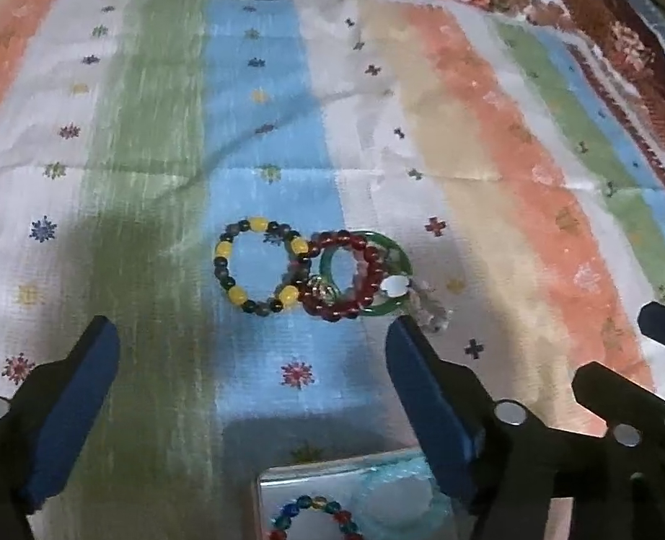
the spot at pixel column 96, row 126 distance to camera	13.9 inches
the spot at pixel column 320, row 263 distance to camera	13.6 inches
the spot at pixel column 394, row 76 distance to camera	19.8 inches
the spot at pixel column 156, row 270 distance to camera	12.0 inches
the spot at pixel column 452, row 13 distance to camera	26.2 inches
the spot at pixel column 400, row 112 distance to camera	18.4 inches
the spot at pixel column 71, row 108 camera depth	14.0 inches
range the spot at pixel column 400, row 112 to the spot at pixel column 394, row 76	2.8 inches
